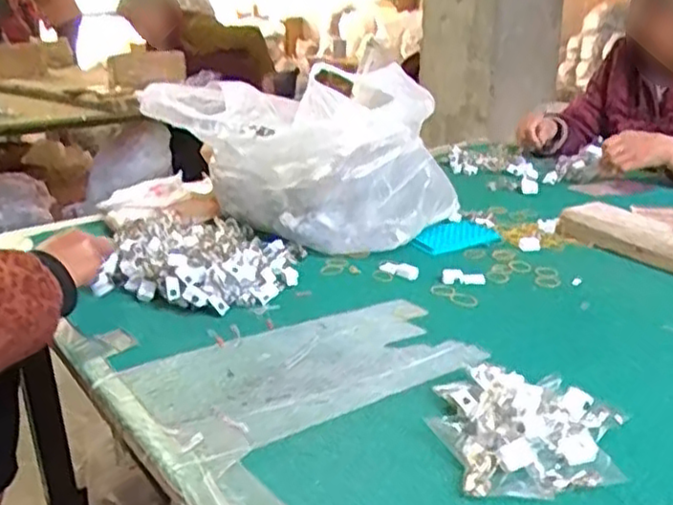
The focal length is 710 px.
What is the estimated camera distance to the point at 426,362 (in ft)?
2.452

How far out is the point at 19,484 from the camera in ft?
4.555

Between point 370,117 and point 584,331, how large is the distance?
1.197ft

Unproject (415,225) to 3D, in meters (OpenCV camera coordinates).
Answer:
(0.112, -0.039, 1.016)

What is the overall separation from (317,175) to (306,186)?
1.06 inches

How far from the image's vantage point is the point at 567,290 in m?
0.917

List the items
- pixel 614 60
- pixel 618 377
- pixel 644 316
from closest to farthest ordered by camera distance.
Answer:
pixel 618 377 < pixel 644 316 < pixel 614 60

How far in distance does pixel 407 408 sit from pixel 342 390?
0.071m

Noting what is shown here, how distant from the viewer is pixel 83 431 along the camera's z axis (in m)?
1.785

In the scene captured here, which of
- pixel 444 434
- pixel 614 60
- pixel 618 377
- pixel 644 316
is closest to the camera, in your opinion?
pixel 444 434

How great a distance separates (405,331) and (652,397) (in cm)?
26.5

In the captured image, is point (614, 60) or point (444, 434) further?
point (614, 60)

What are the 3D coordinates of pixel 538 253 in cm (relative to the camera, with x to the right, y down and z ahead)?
(29.1, 0.2, 103.0)

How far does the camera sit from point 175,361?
766mm

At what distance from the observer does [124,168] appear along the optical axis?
108.31 inches

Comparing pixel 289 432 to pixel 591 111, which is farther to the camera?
pixel 591 111

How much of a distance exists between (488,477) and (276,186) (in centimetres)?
58.2

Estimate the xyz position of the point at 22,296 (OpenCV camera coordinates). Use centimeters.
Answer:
(-30.9, 4.4, 70.3)

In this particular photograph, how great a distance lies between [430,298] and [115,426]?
0.411 m

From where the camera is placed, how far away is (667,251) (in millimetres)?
977

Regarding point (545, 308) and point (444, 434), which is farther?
point (545, 308)

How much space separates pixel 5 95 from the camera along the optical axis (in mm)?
2100

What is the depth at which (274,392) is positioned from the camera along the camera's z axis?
2.283ft
